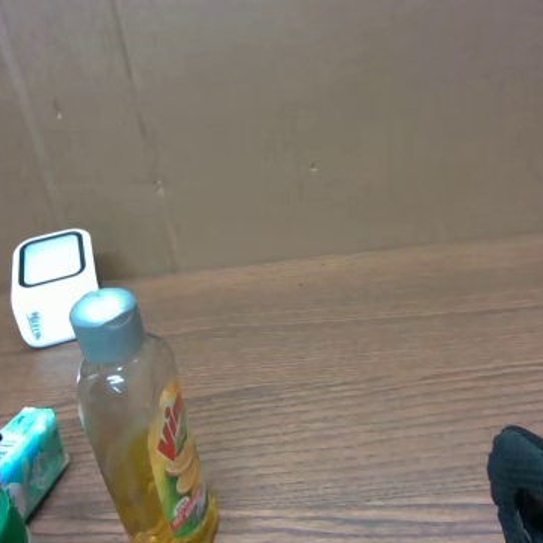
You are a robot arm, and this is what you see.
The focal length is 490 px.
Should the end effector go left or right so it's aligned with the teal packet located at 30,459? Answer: Left
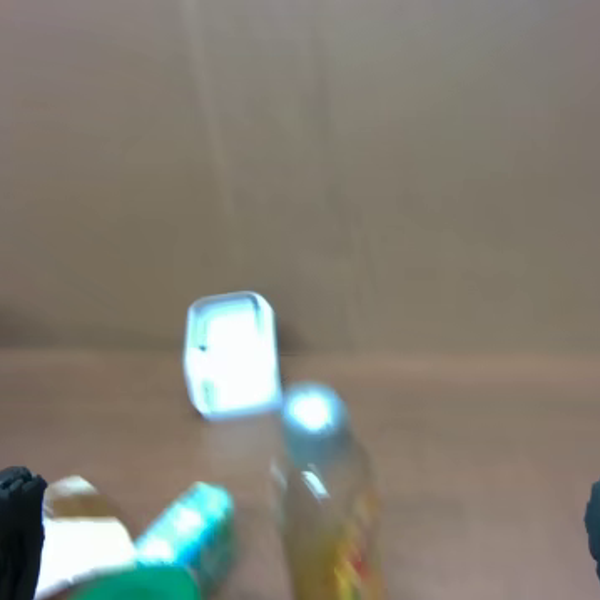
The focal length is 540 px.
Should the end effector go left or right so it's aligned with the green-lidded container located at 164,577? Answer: Left
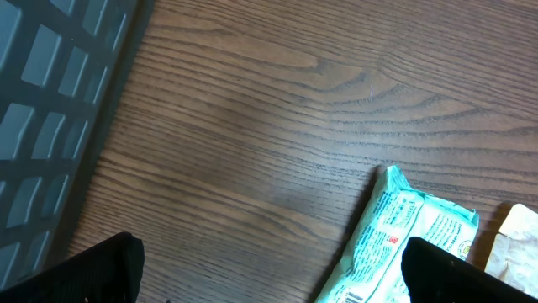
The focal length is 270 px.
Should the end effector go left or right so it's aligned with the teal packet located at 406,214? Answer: Right
